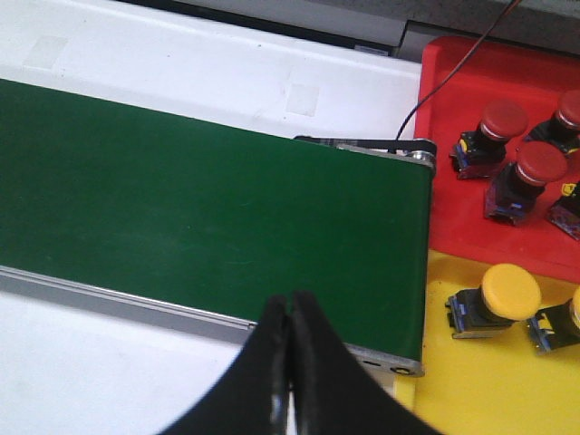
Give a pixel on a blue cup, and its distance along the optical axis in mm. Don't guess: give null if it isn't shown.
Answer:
null
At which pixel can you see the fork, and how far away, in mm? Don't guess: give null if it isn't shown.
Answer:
null
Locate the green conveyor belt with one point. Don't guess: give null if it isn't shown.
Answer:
column 209, row 217
